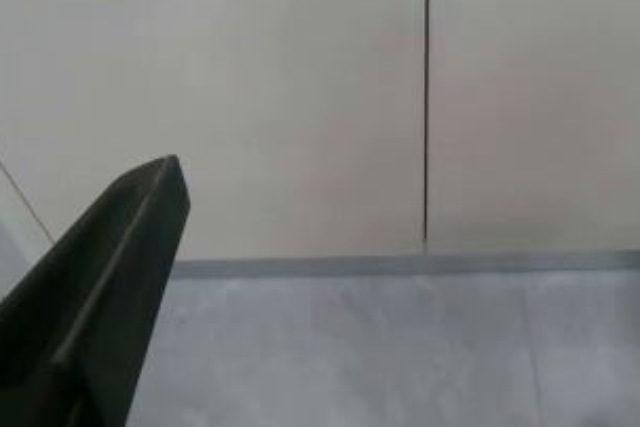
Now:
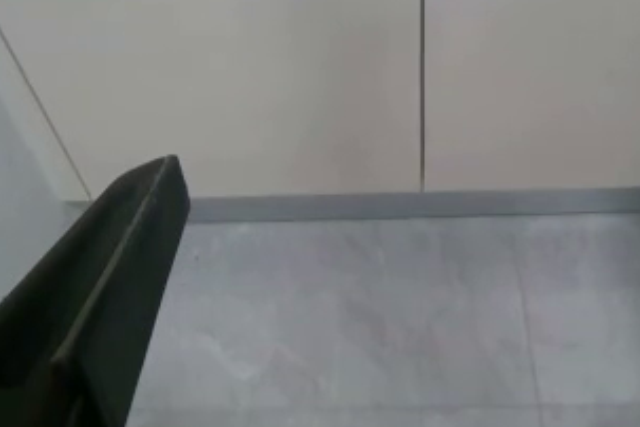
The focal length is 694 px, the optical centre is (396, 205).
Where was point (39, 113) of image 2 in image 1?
[3, 178]
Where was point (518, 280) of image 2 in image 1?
[528, 345]
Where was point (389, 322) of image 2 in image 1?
[389, 393]
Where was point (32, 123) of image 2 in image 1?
out of view
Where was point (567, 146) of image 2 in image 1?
[583, 210]
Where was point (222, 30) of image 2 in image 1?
[202, 95]
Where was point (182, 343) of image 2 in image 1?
[165, 418]
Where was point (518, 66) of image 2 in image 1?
[532, 131]
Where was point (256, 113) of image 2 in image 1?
[242, 178]
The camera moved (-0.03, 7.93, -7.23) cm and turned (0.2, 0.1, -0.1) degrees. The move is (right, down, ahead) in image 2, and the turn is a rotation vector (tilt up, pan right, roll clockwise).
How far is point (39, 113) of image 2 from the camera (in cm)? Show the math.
Same point in image 1: (3, 178)
Lens distortion: small
Corrected for the turn = (3, 178) rotated by (-0.2, -0.1, 0.1) degrees = (1, 180)
Shift in y = 180 − 113 = 67 px
Pixels from centre = 180 − 205 = -25 px
Depth = (focal length × move down − pixels from centre × move ahead) / shift = (694 × 7.93 − (-25) × (-7.23)) / 67 = (5503.42 − 180.75) / 67 = 5322.67 / 67 = 79.4 cm
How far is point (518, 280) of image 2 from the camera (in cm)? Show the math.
Same point in image 1: (528, 345)
Lens distortion: small
Corrected for the turn = (528, 345) rotated by (-0.2, -0.1, 0.1) degrees = (527, 348)
Shift in y = 348 − 280 = 68 px
Pixels from centre = 348 − 205 = 143 px
Depth = (focal length × move down − pixels from centre × move ahead) / shift = (694 × 7.93 − 143 × (-7.23)) / 68 = (5503.42 − (-1033.89)) / 68 = 6537.31 / 68 = 96.1 cm
